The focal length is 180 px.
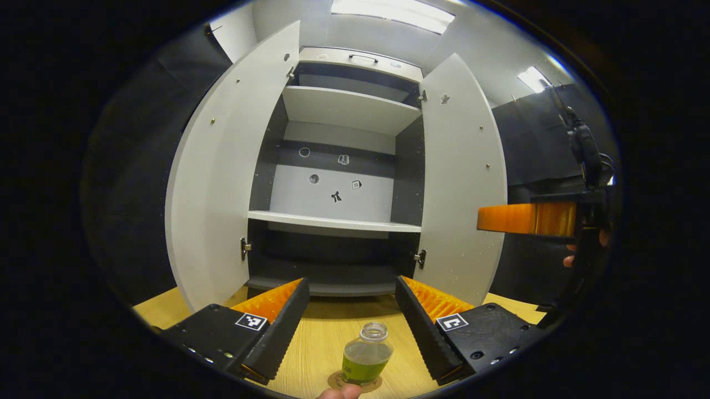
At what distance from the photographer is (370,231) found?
672 millimetres

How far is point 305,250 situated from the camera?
0.627 metres

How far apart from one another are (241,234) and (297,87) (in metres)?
0.513

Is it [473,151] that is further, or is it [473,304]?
[473,151]

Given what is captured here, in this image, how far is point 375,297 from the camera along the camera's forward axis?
0.582 metres

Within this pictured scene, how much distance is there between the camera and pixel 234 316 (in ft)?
0.197

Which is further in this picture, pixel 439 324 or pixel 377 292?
pixel 377 292

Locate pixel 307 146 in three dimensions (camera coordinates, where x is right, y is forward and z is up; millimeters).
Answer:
(-182, 639, 247)

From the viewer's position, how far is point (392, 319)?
16.86 inches

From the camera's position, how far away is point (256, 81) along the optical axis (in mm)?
225

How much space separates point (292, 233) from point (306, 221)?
27.6cm

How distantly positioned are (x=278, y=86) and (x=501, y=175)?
56.8 centimetres

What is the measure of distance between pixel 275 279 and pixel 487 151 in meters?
0.595

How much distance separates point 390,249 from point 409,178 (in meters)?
0.306

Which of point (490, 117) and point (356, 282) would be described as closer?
point (490, 117)

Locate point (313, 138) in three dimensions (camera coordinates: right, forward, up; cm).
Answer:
(-16.3, 64.6, 28.6)

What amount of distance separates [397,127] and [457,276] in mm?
621

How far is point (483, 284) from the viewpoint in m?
0.222

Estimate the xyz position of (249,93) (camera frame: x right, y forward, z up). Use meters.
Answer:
(-0.193, 0.224, 0.230)

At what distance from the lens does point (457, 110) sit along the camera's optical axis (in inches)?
12.74

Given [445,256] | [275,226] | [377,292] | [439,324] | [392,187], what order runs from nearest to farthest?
[439,324] < [445,256] < [377,292] < [275,226] < [392,187]

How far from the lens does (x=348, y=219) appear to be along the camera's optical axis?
26.60 inches

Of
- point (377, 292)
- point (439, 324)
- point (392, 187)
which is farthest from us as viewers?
point (392, 187)
